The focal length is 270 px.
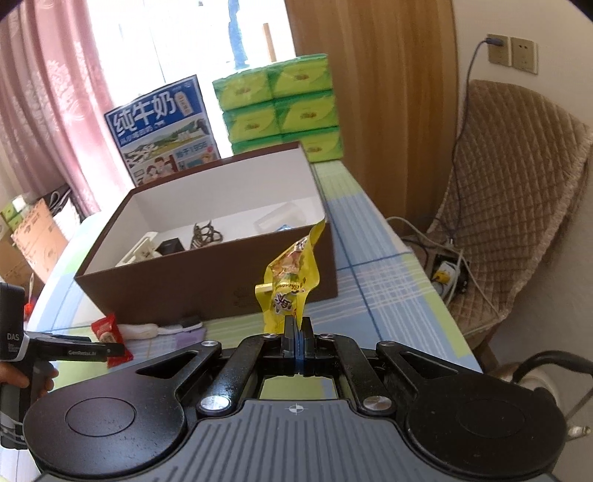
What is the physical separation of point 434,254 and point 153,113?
0.84m

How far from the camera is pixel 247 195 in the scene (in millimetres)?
502

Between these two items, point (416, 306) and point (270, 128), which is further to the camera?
point (270, 128)

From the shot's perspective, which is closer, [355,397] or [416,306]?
[355,397]

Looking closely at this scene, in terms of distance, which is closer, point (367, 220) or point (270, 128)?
point (367, 220)

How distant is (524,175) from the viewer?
1.504ft

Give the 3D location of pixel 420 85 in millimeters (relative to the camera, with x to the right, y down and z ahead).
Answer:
(362, -495, 630)

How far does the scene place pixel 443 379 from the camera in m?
0.06

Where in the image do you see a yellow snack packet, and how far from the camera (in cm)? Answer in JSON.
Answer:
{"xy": [291, 286], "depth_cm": 13.2}

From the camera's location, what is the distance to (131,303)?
1.046 feet

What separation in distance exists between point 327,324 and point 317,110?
45.5cm

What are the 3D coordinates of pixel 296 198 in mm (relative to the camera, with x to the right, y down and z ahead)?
(2, -111, 517)

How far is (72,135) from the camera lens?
3.664 ft

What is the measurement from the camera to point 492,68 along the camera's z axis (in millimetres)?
463

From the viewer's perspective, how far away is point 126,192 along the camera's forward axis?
1.47 m

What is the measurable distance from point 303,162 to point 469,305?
1.891 feet

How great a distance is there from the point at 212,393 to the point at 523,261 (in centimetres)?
72.2

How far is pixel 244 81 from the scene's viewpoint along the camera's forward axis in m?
0.51
